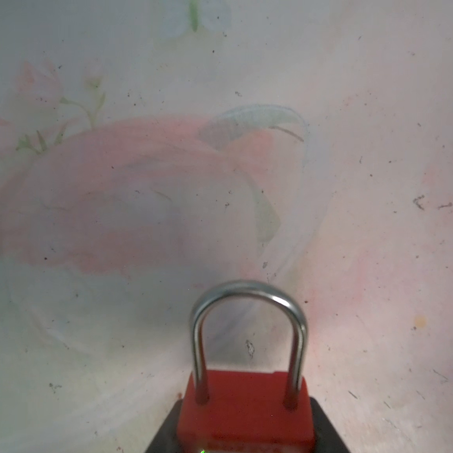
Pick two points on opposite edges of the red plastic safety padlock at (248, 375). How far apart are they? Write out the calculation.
Physical span ≈ 3.5 cm
Edges: (190, 375), (301, 375)
Span in the image = 301 - 190 = 111 px
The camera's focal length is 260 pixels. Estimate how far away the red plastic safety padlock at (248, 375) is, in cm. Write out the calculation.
Distance = focal length * physical span / span in the image = 260 * 3.5 / 111 = 8.2 cm
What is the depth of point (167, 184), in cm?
14.3
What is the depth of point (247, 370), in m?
0.138
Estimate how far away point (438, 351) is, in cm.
13.1
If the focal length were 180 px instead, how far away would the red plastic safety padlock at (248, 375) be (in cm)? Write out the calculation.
Distance = focal length * physical span / span in the image = 180 * 3.5 / 111 = 5.7 cm
